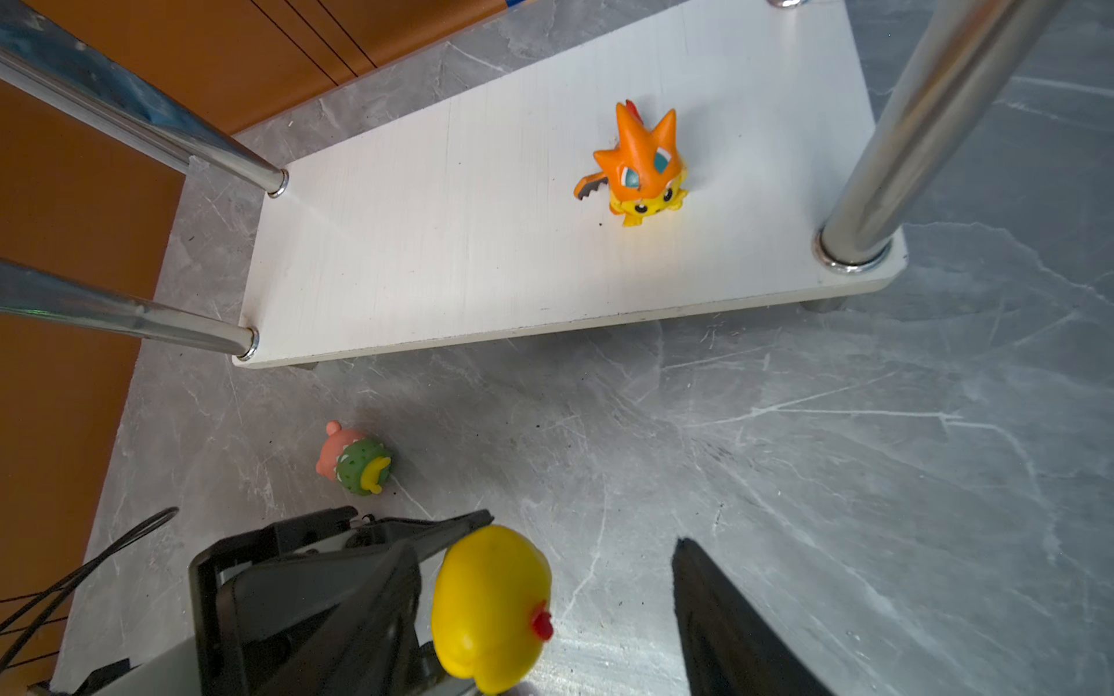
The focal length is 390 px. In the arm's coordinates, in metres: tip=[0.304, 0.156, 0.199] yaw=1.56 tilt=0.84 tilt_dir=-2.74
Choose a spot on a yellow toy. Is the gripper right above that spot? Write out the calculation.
Yellow toy: at (493, 627)
Going straight down, the gripper lands at: (653, 495)
Error right in the picture ≈ -0.019 m
Error up in the picture ≈ -0.019 m
Picture right, in the arm's axes = (cos(yaw), sin(yaw)) = (cos(1.56), sin(1.56)) = (0.011, 1.000)
Picture up, in the arm's axes = (-sin(yaw), cos(yaw)) = (-1.000, 0.011)
Move = error right × picture right + error up × picture up = -0.019 × (0.011, 1.000) + (-0.019) × (-1.000, 0.011) = (0.019, -0.019) m
Target = tip + move = (0.304, 0.156) + (0.019, -0.019) = (0.323, 0.137) m
Distance to move = √(0.019² + (-0.019)²) = 0.027 m
Lined up (within 0.02 m)? 0.027 ≥ 0.02, so no
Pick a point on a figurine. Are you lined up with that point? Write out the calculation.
Figurine: at (354, 462)
Going straight down, the gripper lands at: (653, 495)
Error right in the picture ≈ -0.227 m
Error up in the picture ≈ 0.021 m
Picture right, in the arm's axes = (cos(yaw), sin(yaw)) = (cos(1.56), sin(1.56)) = (0.011, 1.000)
Picture up, in the arm's axes = (-sin(yaw), cos(yaw)) = (-1.000, 0.011)
Move = error right × picture right + error up × picture up = -0.227 × (0.011, 1.000) + 0.021 × (-1.000, 0.011) = (-0.023, -0.227) m
Target = tip + move = (0.304, 0.156) + (-0.023, -0.227) = (0.281, -0.071) m
Distance to move = √((-0.023)² + (-0.227)²) = 0.228 m
Lined up (within 0.02 m)? 0.228 ≥ 0.02, so no
